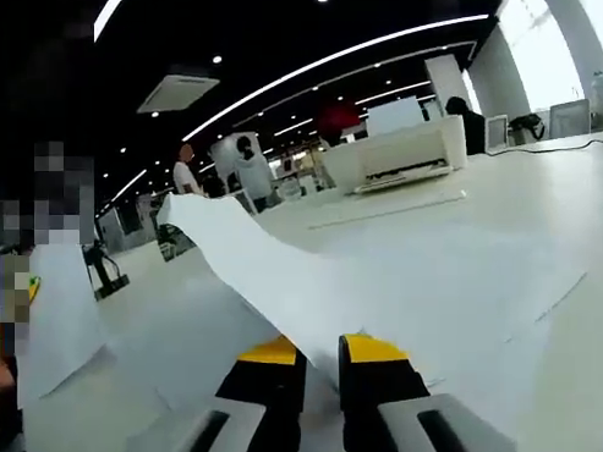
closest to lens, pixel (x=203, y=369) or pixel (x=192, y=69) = pixel (x=203, y=369)
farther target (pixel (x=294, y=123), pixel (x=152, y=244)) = pixel (x=294, y=123)
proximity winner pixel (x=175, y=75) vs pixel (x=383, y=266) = pixel (x=383, y=266)
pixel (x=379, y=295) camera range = 0.19 meters
